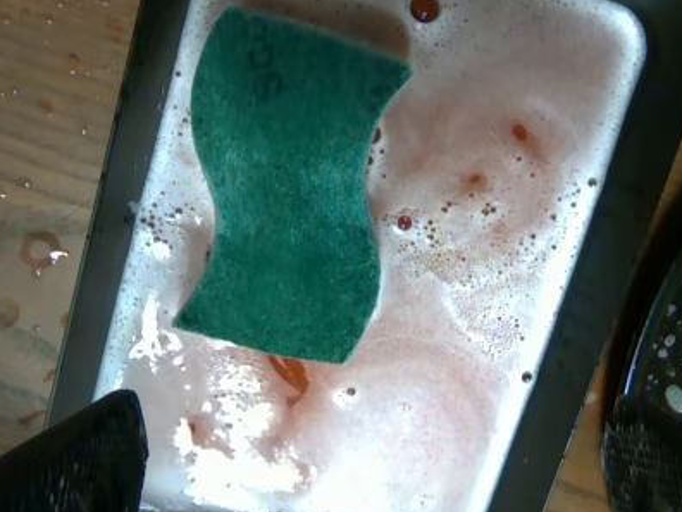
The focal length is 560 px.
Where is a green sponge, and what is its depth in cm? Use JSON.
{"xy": [293, 88], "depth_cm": 20.1}
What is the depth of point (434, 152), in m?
0.22
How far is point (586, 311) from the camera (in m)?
0.24
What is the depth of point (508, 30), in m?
0.22
